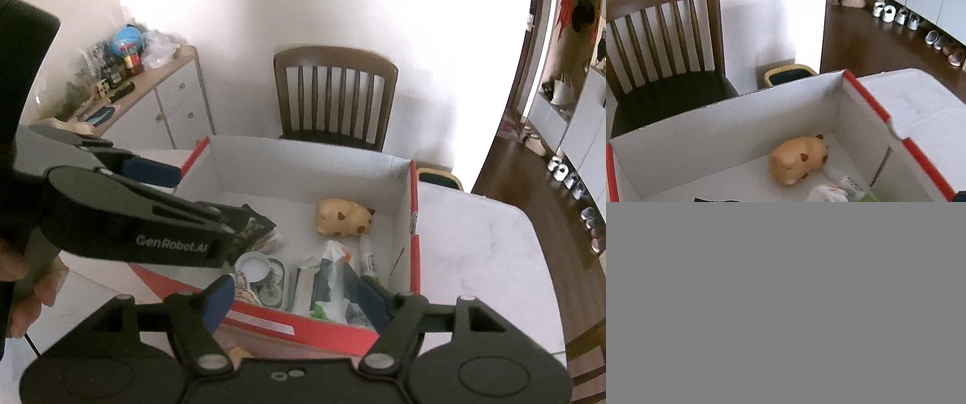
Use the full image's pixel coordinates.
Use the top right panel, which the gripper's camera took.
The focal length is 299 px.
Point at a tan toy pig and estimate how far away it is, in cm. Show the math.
Location: (798, 161)
Opposite edges: (770, 174), (824, 142)
Span in the image = sqrt((824 - 770)^2 + (174 - 142)^2) = 63 px
Actual span: about 7.5 cm
Distance = focal length * actual span / span in the image = 299 * 7.5 / 63 = 35.6 cm
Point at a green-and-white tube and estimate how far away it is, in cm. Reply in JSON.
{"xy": [864, 199], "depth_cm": 31.4}
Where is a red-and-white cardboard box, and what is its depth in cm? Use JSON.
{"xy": [867, 97], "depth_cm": 30.1}
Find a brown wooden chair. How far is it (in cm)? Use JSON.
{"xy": [661, 50], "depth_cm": 98.1}
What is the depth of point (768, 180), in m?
0.358
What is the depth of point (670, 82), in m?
1.030
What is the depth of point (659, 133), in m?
0.291
